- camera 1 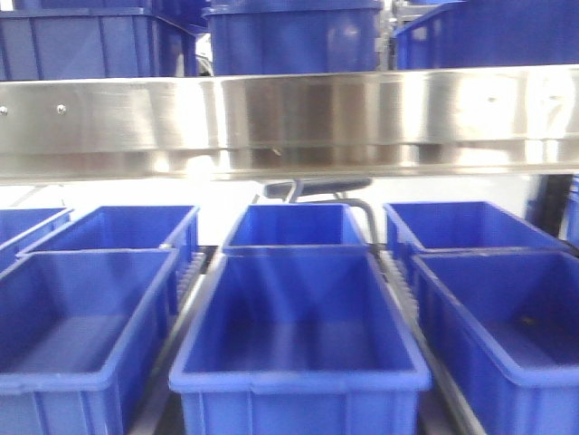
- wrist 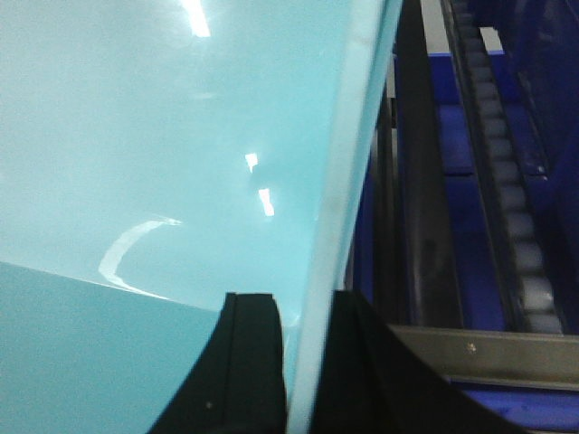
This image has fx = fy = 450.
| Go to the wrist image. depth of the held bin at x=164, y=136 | 21.8 centimetres. |
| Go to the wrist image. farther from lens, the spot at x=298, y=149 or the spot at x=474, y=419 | The spot at x=298, y=149. |
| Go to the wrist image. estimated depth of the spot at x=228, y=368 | 8.2 centimetres. |
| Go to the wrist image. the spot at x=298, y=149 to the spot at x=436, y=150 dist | 26.7 centimetres. |
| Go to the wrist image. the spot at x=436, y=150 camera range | 43.7 centimetres. |
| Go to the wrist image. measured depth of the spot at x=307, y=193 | 21.7 centimetres. |
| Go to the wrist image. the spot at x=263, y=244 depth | 23.5 centimetres. |
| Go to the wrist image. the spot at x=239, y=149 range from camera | 21.6 centimetres. |
